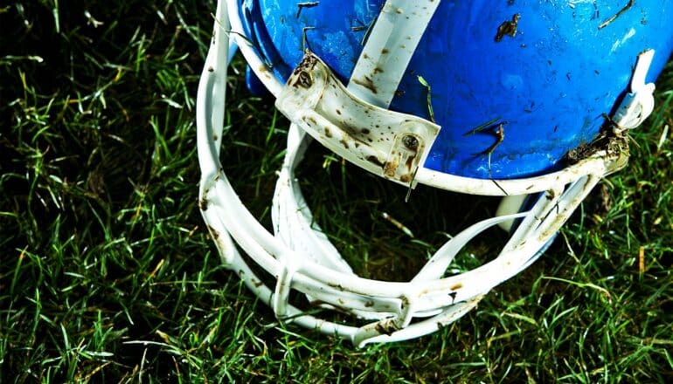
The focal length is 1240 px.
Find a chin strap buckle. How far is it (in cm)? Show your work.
Location: (636, 98)
Edges: (620, 134), (652, 50)
Apparent size = √((652 − 620)² + (134 − 50)²) = 90 px
Real size ≈ 4.8 cm
Depth = focal length × real size / apparent size = 1240 × 4.8 / 90 = 66.1 cm
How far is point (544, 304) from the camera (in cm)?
85.2
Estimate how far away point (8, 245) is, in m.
0.840
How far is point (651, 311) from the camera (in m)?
0.837
